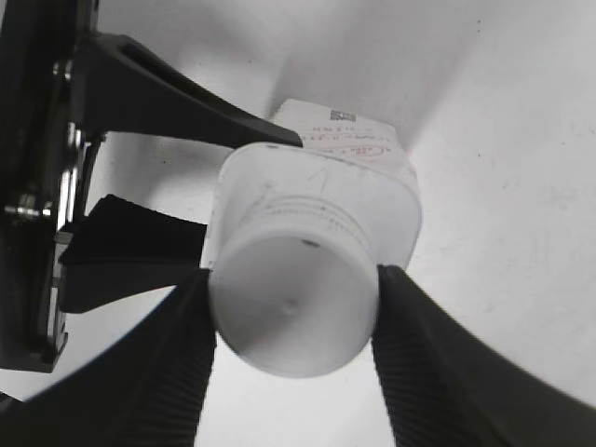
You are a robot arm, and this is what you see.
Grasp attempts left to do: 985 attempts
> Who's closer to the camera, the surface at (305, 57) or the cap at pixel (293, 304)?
It looks like the cap at pixel (293, 304) is nearer.
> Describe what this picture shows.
A white bottle with a round cap is seen close up beside black gripper fingers, against a pale, lightly speckled surface.
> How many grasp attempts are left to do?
There are 985 attempts left to do.
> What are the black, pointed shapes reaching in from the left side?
Gripper fingers
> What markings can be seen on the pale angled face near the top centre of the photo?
It has small lines of dark and reddish print.
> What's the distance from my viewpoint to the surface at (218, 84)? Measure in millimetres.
Maybe 204 mm.
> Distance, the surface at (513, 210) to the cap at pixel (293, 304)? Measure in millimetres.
Roughly 144 mm.
